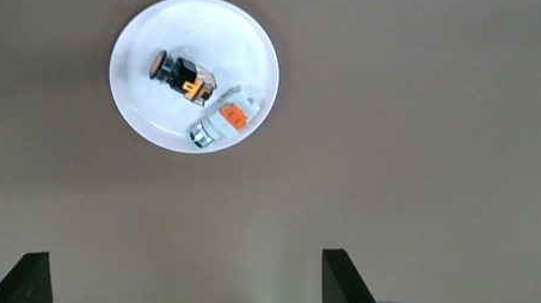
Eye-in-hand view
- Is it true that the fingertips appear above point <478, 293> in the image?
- yes
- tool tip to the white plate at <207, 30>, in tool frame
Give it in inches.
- 0.2 inches right, 3.4 inches up and 13.5 inches forward
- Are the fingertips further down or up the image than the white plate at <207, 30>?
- down
